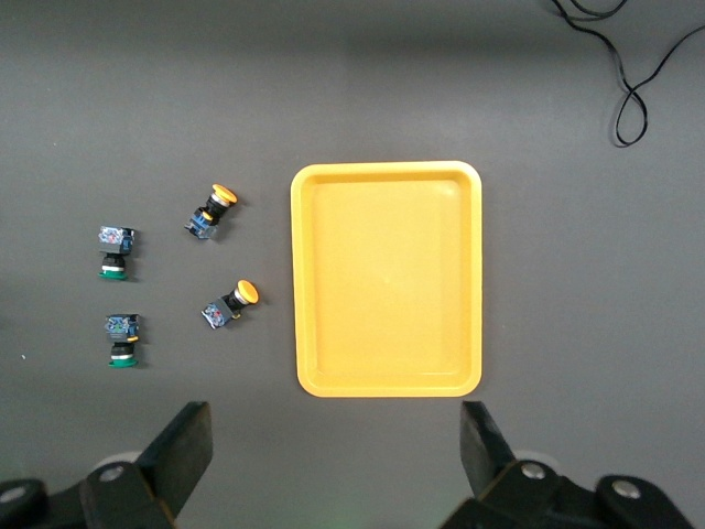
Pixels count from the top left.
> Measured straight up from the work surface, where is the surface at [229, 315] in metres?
0.03 meters.
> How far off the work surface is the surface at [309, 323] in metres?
0.02 meters.
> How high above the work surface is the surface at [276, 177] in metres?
0.00 meters.
